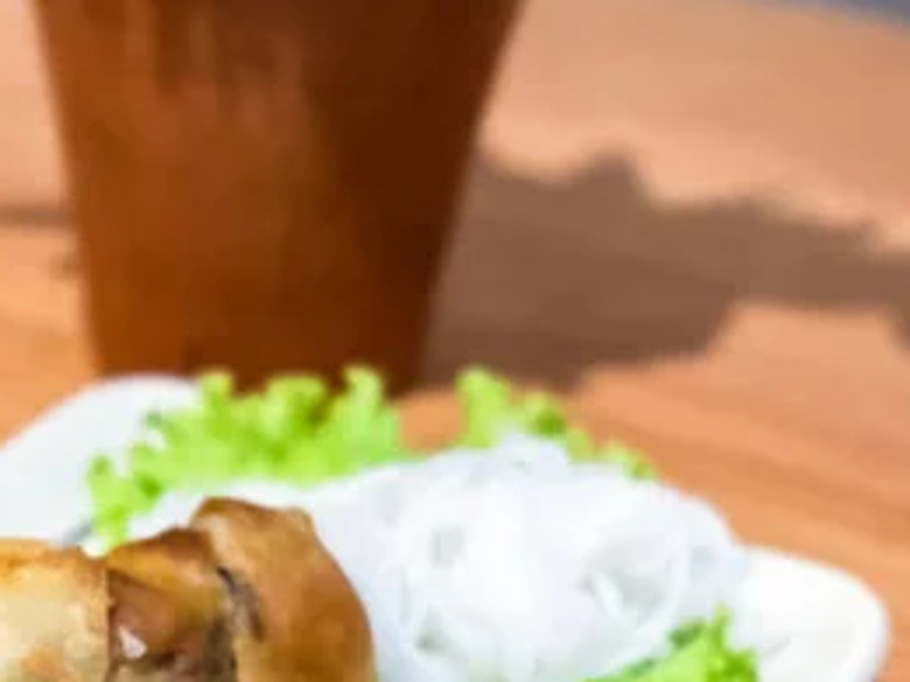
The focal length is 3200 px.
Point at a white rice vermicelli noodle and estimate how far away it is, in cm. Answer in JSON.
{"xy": [512, 571], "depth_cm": 49.0}
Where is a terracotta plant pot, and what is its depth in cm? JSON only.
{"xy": [271, 82], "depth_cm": 57.1}
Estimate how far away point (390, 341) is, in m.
0.612
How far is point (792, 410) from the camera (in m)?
0.625
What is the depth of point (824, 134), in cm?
77.7
